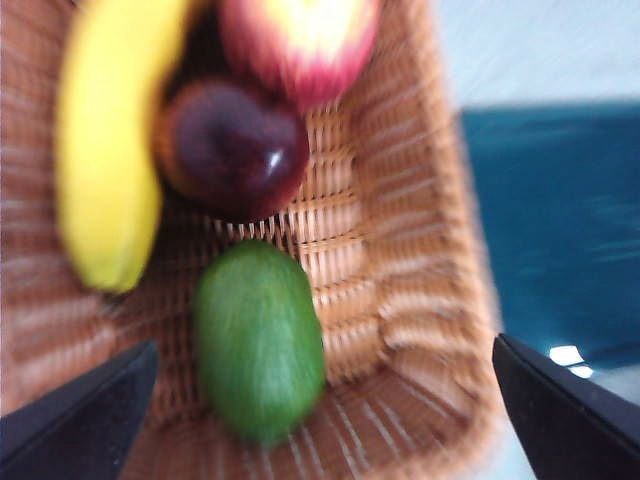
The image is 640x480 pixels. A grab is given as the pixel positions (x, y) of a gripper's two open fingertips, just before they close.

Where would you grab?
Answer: [[168, 348], [339, 321]]

